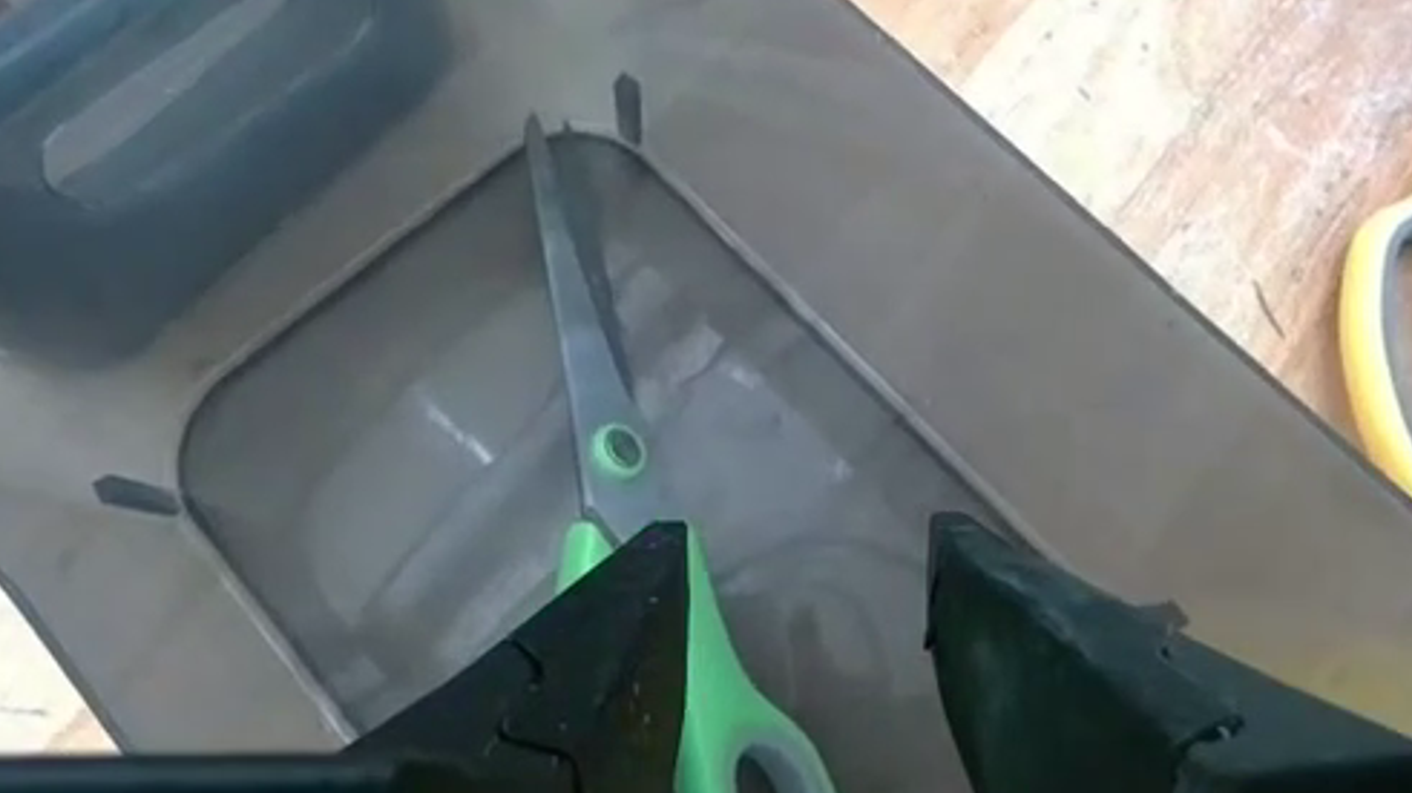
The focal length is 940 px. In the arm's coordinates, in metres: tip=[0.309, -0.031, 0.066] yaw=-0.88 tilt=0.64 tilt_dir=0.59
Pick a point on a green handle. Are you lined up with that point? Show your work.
Green handle: at (737, 751)
Spot straight below the gripper: (739, 594)
Offset right in the image ≈ -0.003 m
Offset up in the image ≈ -0.027 m
Image right, in the arm's axes = (cos(yaw), sin(yaw)) = (cos(-0.88), sin(-0.88)) = (0.637, -0.771)
Image up, in the arm's axes = (-sin(yaw), cos(yaw)) = (0.771, 0.637)
Move = offset right × image right + offset up × image up = -0.003 × (0.637, -0.771) + (-0.027) × (0.771, 0.637) = (-0.023, -0.015) m
Goal = tip + move = (0.309, -0.031) + (-0.023, -0.015) = (0.286, -0.046) m
Distance to move = √((-0.023)² + (-0.015)²) = 0.027 m
Lined up (within 0.02 m)? 0.027 ≥ 0.02, so no
